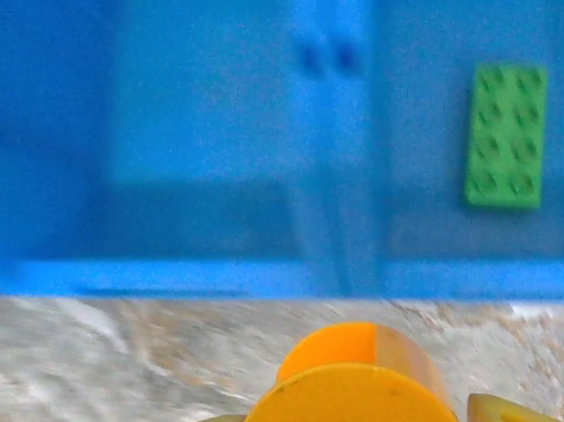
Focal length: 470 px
(1) Find the distance between the green brick and the camera.
Options: 21 centimetres | 36 centimetres
Solution: 21 centimetres
(2) Give me a length estimate for the green brick.
Options: 49 centimetres | 7 centimetres | 13 centimetres | 25 centimetres
Solution: 7 centimetres
(3) What is the distance between the camera and the blue bin?
Options: 25 centimetres | 12 centimetres
Solution: 25 centimetres
(4) Planning a pinch grasp: is the green brick narrower than the 1.5 centimetres finger gap?
Options: Yes | No
Solution: No
